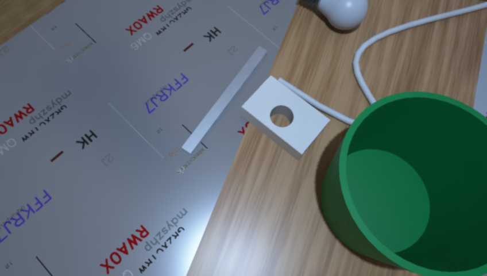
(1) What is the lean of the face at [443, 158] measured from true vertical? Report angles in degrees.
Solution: About 7 degrees
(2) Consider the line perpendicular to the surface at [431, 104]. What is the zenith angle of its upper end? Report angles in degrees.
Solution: About 84 degrees
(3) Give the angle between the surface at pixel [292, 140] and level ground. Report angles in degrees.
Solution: About 0 degrees
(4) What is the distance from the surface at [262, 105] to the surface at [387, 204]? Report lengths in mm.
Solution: About 152mm
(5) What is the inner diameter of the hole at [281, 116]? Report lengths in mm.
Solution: About 23mm
